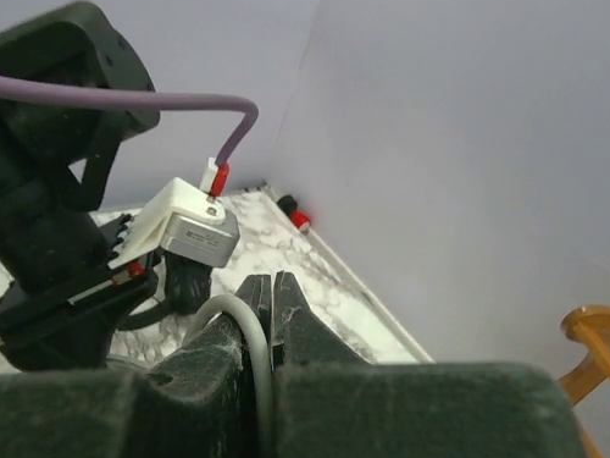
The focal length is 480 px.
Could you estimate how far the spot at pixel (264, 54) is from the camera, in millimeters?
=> Depth: 839 millimeters.
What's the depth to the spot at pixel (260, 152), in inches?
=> About 39.1 inches.
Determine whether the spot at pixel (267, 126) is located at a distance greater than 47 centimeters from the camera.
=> Yes.
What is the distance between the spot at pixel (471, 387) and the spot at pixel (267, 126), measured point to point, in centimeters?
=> Best guess: 95.5 centimeters.
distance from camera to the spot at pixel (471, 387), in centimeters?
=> Approximately 3.2 centimeters.
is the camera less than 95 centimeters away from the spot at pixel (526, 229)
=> Yes.
